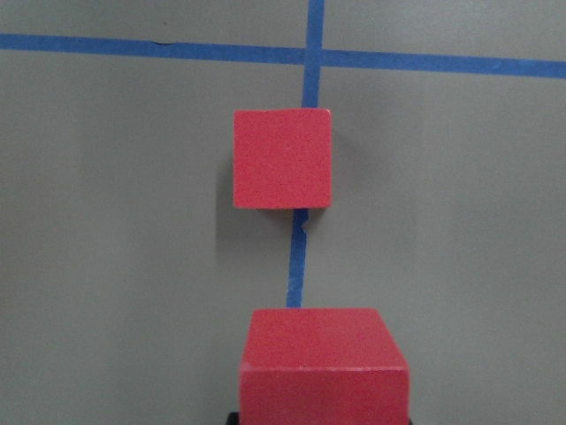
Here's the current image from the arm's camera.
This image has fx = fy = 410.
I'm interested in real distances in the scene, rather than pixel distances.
Pixel (375, 35) lies at a distance from pixel (183, 183) of about fifteen centimetres.
The estimated distance from pixel (536, 75) to pixel (67, 128) is twenty-nine centimetres.
Measured in 3D, the distance from pixel (533, 179) to pixel (65, 193) is twenty-nine centimetres.
The z-distance from the camera to pixel (375, 35) is twenty-five centimetres.
The estimated depth of pixel (183, 183) from the camera is twenty-six centimetres.
The z-distance from the camera to pixel (65, 193) is twenty-seven centimetres.
From the lens, pixel (536, 75) is about twenty-four centimetres away.
